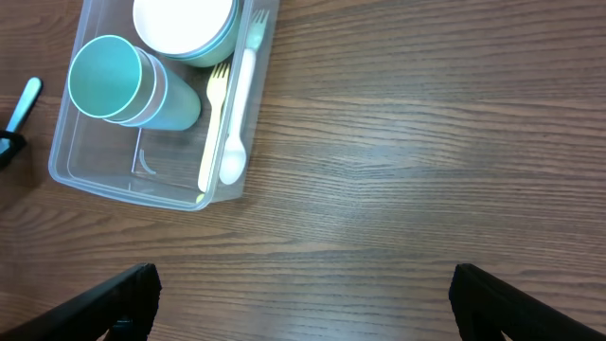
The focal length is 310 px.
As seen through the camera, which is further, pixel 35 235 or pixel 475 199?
pixel 35 235

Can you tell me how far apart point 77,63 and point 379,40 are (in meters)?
0.306

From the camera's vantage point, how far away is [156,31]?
1.094 feet

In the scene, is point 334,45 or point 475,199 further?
point 334,45

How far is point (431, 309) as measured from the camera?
1.007 feet

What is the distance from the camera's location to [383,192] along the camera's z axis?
0.329 metres

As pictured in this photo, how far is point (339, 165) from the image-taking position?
34.2 cm

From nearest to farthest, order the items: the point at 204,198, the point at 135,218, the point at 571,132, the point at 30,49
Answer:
the point at 204,198
the point at 571,132
the point at 135,218
the point at 30,49

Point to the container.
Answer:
(123, 180)

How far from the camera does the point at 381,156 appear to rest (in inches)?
13.10

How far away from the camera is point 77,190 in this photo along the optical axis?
41.8 cm

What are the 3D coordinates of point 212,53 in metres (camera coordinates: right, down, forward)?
(-0.097, -0.128, 0.338)

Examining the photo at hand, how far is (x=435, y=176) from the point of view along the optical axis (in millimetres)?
319

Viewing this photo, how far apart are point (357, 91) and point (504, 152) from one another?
0.162 meters

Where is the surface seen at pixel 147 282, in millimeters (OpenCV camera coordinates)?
(-45, 33, 89)

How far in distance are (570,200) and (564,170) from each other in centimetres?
2.9

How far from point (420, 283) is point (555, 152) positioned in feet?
0.601

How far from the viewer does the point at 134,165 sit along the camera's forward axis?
39.7 centimetres
